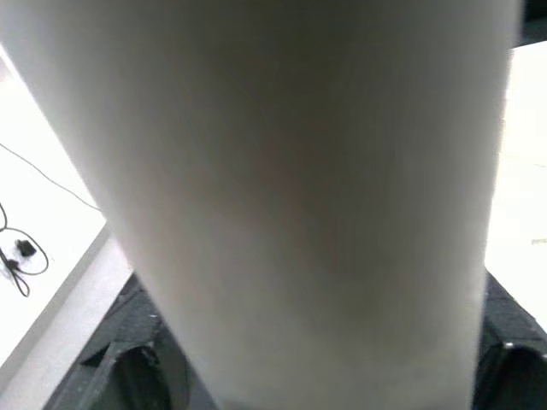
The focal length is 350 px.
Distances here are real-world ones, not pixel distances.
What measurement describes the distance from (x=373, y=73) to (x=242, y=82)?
0.015 m

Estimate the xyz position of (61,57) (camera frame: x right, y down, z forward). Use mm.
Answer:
(-27, -18, 44)

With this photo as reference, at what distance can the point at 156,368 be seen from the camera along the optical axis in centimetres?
6.2

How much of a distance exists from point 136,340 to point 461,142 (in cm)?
6.0

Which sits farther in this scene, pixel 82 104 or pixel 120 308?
pixel 120 308

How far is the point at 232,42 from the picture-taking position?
0.038 metres

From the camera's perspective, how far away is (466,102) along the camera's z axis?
4.4 centimetres

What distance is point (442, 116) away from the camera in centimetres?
4.3

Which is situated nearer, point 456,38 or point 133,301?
point 456,38

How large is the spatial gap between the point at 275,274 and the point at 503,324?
0.042 meters

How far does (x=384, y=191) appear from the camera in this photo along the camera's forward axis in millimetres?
46

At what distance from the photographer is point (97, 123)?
0.153 feet

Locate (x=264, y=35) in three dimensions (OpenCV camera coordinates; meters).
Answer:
(-0.001, -0.017, 0.037)

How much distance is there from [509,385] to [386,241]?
38 millimetres

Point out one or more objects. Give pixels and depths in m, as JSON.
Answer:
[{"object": "wide pale column", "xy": [299, 206], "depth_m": 0.046}]

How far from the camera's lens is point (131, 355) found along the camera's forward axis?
0.060 m

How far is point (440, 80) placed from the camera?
42 mm
